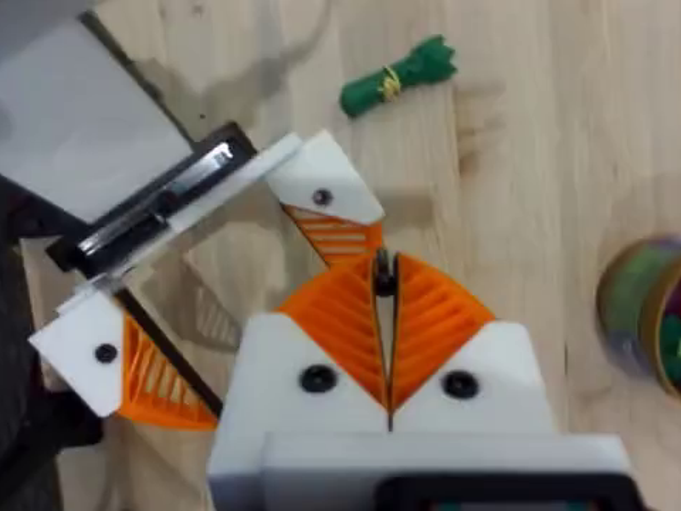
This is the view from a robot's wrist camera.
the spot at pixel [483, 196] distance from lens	44.7 centimeters
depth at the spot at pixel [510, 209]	45.0 centimeters
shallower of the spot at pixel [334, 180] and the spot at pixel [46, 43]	The spot at pixel [46, 43]
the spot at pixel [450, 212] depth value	44.7 centimeters
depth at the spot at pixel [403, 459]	9.7 centimeters
